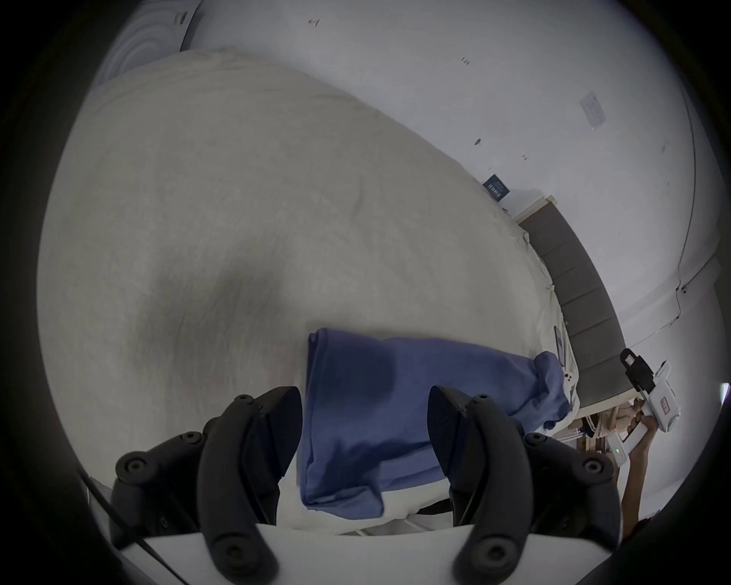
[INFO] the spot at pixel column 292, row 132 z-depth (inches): 10.4
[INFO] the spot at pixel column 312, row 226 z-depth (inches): 8.1
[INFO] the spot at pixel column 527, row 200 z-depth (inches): 41.5
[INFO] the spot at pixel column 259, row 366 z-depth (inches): 5.1
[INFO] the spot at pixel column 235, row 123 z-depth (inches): 8.3
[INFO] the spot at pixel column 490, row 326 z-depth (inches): 12.8
